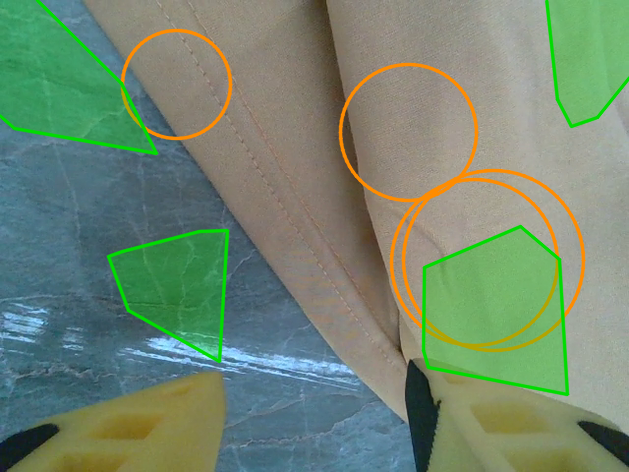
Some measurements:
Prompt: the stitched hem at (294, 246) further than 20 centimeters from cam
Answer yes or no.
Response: no

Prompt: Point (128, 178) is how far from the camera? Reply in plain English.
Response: It's 9.8 centimeters away.

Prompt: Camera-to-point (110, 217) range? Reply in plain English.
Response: Point (110, 217) sits about 9.9 centimeters away.

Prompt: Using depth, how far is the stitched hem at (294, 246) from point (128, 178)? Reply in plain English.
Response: It comes to 4.9 centimeters.

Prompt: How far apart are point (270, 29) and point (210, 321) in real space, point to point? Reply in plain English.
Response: About 8.2 centimeters apart.

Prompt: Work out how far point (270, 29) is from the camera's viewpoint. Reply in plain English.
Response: I'd estimate 9.9 centimeters.

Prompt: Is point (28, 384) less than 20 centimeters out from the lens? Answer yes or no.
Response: yes

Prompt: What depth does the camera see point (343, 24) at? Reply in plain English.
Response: It's roughly 10.0 centimeters from the lens.

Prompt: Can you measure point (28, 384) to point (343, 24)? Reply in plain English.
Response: Roughly 12.7 centimeters.

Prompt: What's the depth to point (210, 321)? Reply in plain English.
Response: About 11.5 centimeters.

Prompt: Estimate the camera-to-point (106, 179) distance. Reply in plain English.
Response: 9.6 centimeters.

